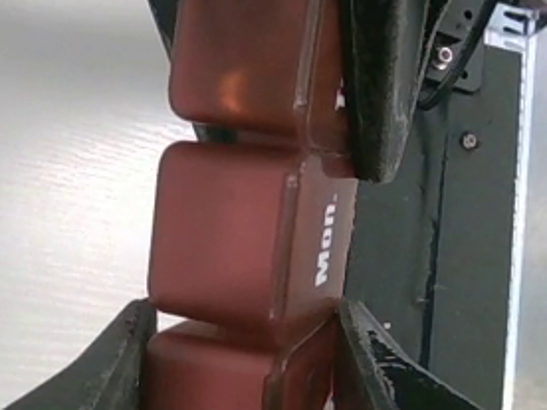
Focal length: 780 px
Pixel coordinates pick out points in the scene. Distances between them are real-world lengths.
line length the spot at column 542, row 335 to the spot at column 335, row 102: 426 mm.
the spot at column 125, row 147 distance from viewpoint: 402 mm.
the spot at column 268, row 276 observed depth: 114 mm.
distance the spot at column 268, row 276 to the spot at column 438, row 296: 371 mm.
